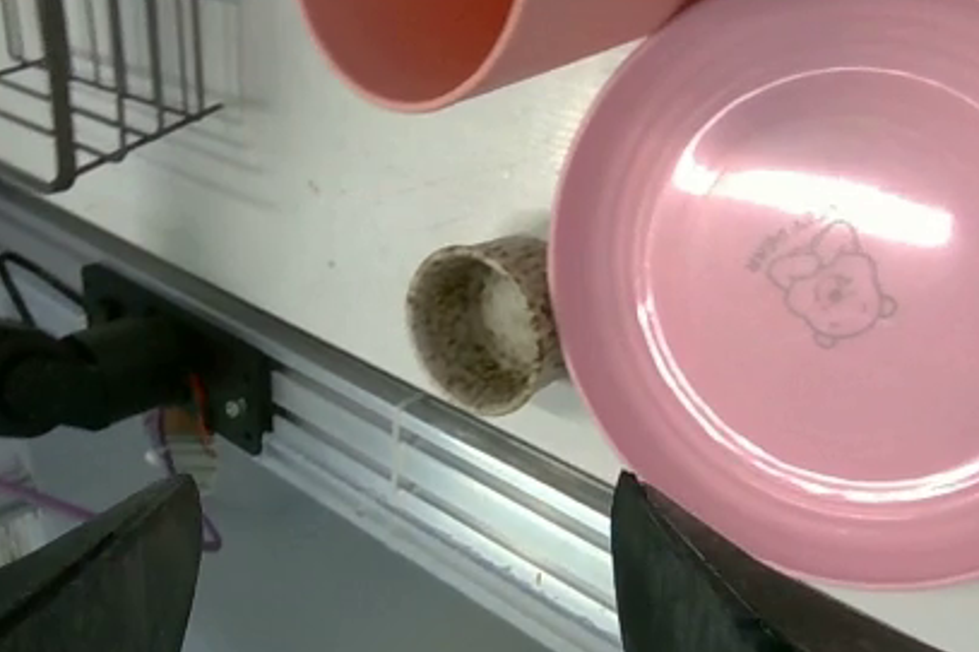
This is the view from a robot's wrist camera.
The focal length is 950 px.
The lateral move that lines the hand up with the speckled cup is 2.3 cm right.
Looking down the gripper's axis, the fingertips are behind the speckled cup by 21.7 cm.
Counting only the direction the gripper points, the pink plate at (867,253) is ahead of the jaw tips by 14.7 cm.
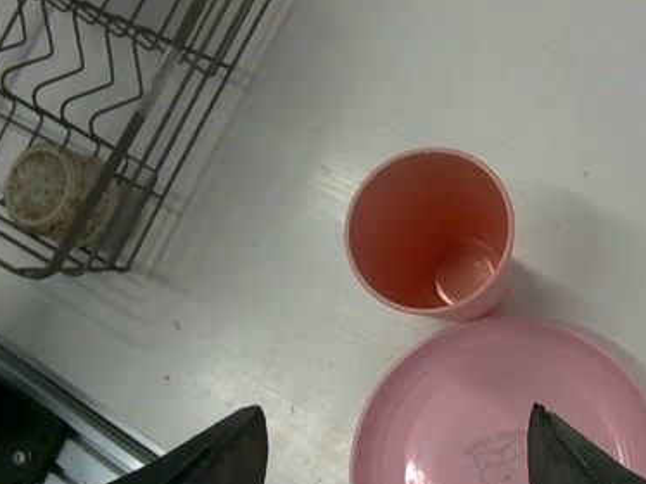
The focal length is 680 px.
The lateral move that lines the hand up with the pink tumbler is 1.1 cm right.
Looking down the gripper's axis, the fingertips are behind the pink plate at (441,438) by 16.1 cm.
Counting only the direction the gripper points, the speckled cup at (49,180) is ahead of the jaw tips by 30.8 cm.
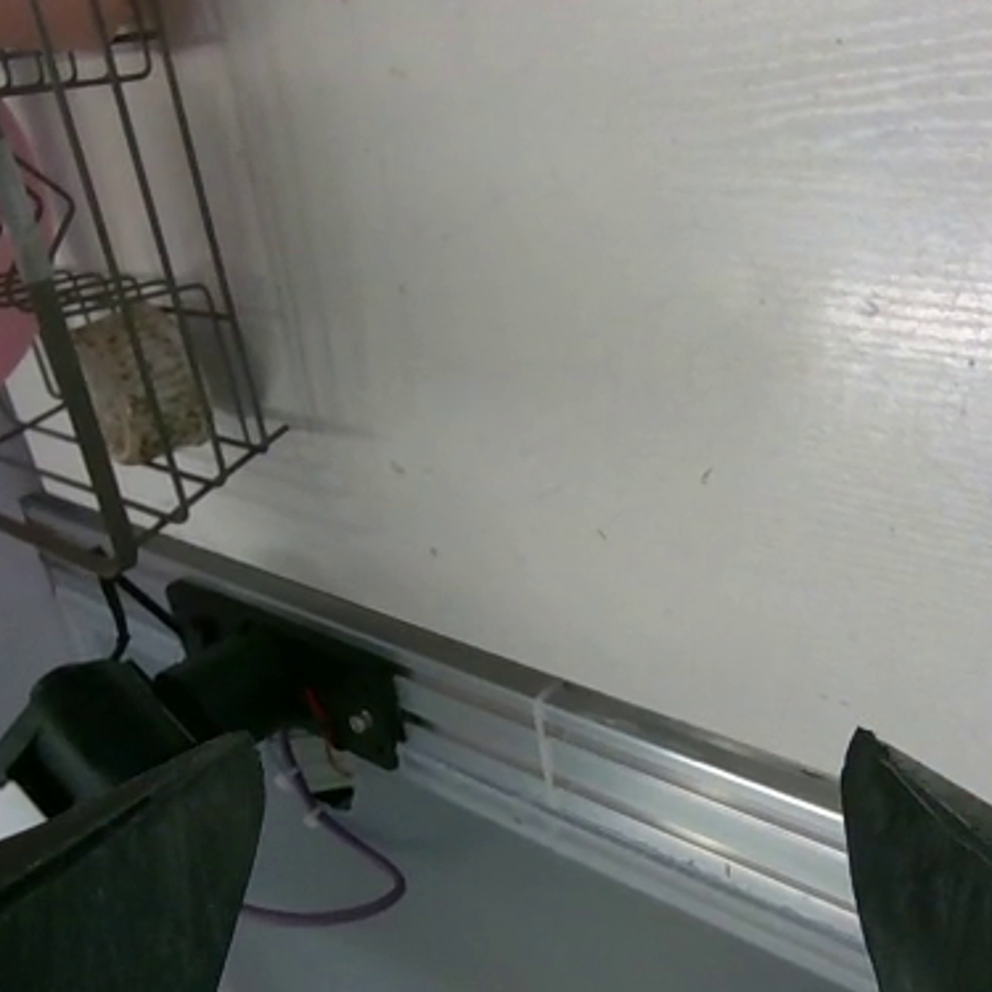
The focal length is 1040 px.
The lateral move that lines the hand up with the dish rack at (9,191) is 18.9 cm left.
Looking down the gripper's axis, the fingertips are behind the dish rack by 25.0 cm.
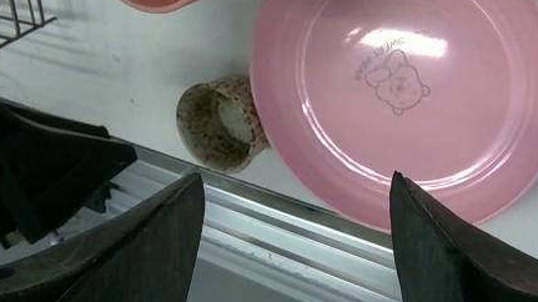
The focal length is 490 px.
The lateral move that lines the hand up with the pink plate at (406,54) is 6.4 cm right.
Looking down the gripper's axis, the fingertips are behind the pink plate at (406,54) by 15.3 cm.
